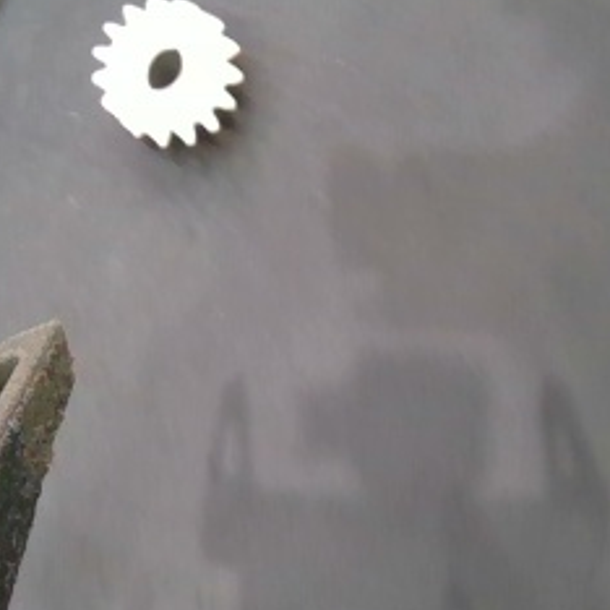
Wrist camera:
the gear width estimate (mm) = 42
